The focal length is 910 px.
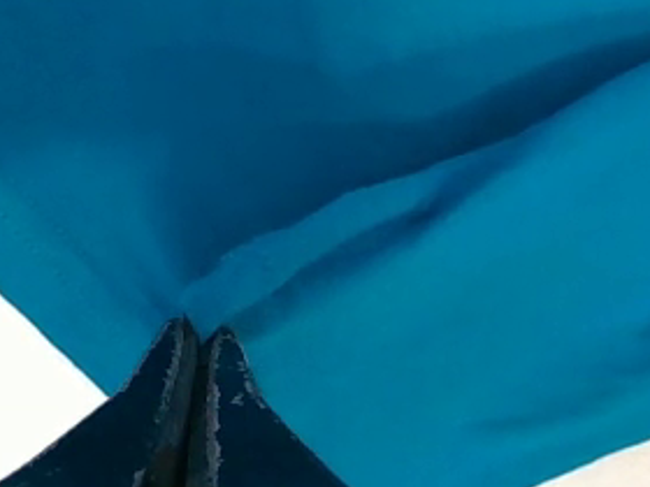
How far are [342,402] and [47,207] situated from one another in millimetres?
89

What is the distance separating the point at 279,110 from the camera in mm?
190

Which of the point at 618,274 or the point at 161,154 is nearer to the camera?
the point at 161,154

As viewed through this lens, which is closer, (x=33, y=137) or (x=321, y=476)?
(x=321, y=476)

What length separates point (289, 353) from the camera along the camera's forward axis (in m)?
0.214

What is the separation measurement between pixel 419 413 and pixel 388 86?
0.292ft

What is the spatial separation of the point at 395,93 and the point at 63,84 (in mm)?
69

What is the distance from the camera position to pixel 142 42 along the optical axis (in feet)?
0.573

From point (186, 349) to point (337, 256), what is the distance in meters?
0.080

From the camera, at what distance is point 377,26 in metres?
0.186

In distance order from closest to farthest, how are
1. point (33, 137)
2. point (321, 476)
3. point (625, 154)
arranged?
point (321, 476) < point (33, 137) < point (625, 154)

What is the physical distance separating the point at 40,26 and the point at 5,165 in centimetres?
3.0

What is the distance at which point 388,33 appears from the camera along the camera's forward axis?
0.187m

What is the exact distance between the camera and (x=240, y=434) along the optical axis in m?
0.096

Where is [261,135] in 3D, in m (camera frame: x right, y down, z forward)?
(-0.014, -0.023, 0.191)

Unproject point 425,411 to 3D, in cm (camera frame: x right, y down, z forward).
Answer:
(2.5, 4.3, 23.8)

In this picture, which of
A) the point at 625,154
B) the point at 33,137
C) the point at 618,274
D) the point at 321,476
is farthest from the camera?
the point at 618,274

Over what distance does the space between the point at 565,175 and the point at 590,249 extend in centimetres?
2.5

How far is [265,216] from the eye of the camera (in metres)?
0.202

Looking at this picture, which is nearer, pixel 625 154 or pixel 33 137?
pixel 33 137

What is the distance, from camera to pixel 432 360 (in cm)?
23.0

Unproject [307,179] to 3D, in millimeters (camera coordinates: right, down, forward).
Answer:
(-4, -14, 200)

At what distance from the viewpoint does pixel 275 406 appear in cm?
22.2
